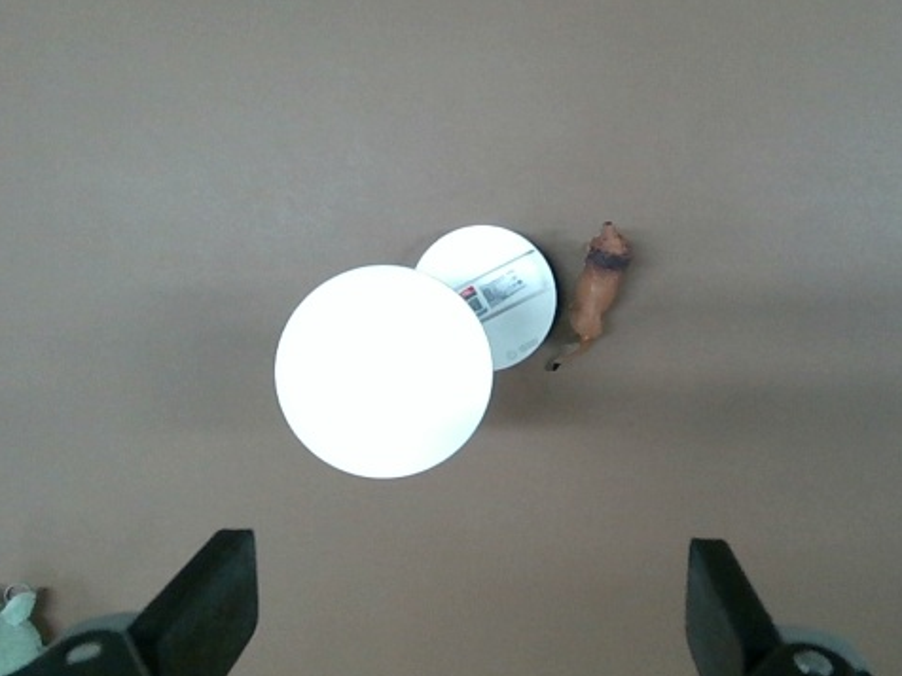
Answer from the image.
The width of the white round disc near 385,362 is 0.12 m.
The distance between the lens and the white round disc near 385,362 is 0.40 m.
